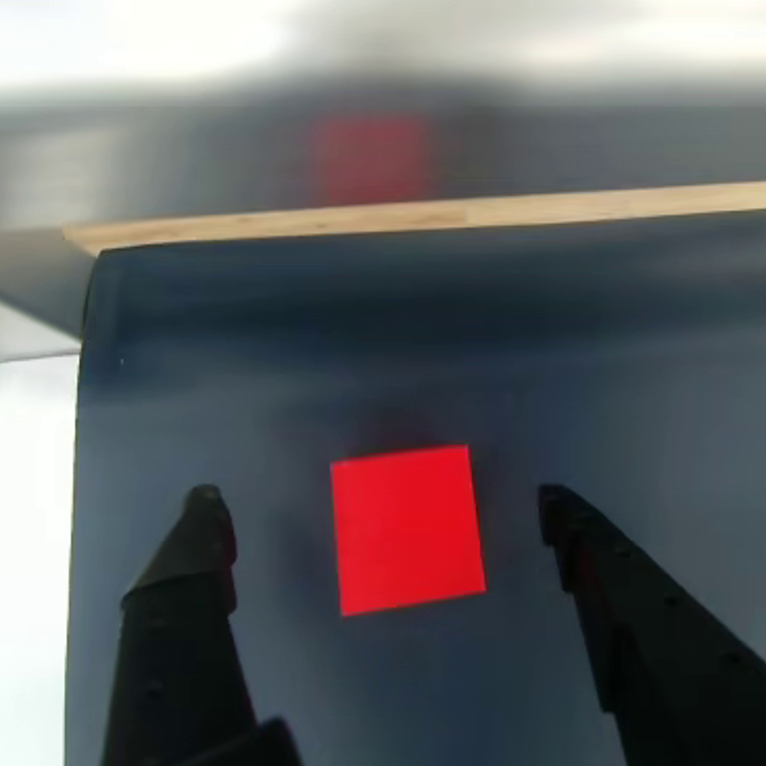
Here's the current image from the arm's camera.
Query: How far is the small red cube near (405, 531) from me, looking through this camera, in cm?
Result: Approx. 10.8 centimetres.
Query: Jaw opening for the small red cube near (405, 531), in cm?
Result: Approx. 3.0 centimetres.
